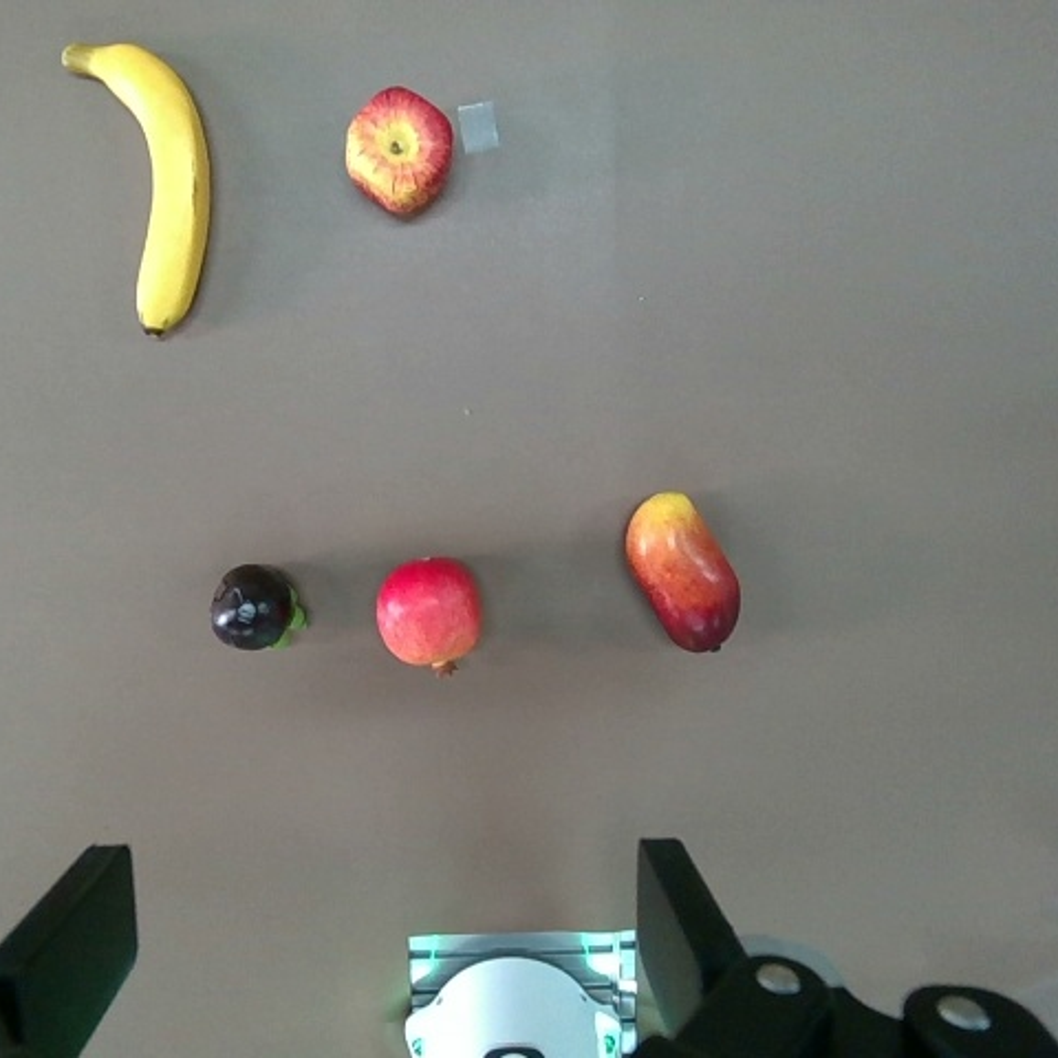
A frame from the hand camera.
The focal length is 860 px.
To stack the apple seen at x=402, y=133 on top of the banana, which way across the picture must the apple be moved, right or left? Format: JSON
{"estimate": "left"}
If the robot visits the apple first and then the banana, which way does it travel between them, left or right? Format: JSON
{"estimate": "left"}
